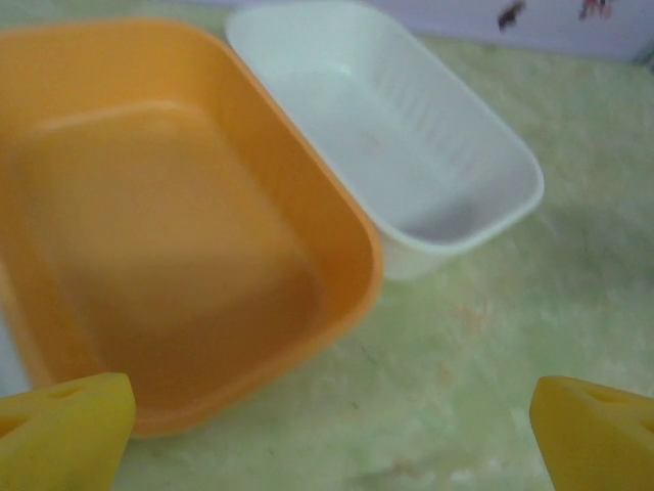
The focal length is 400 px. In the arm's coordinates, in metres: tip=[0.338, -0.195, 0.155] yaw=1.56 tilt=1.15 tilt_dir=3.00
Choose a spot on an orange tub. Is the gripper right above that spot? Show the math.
Orange tub: at (154, 226)
Where the gripper would land: (257, 453)
Offset right in the image ≈ -0.080 m
Offset up in the image ≈ 0.123 m
Image right, in the arm's axes = (cos(yaw), sin(yaw)) = (cos(1.56), sin(1.56)) = (0.011, 1.000)
Image up, in the arm's axes = (-sin(yaw), cos(yaw)) = (-1.000, 0.011)
Move = offset right × image right + offset up × image up = -0.080 × (0.011, 1.000) + 0.123 × (-1.000, 0.011) = (-0.124, -0.079) m
New position = tip + move = (0.338, -0.195) + (-0.124, -0.079) = (0.214, -0.274) m
Length of the move = √((-0.124)² + (-0.079)²) = 0.147 m
Lined up (within 0.02 m)? 0.147 ≥ 0.02, so no
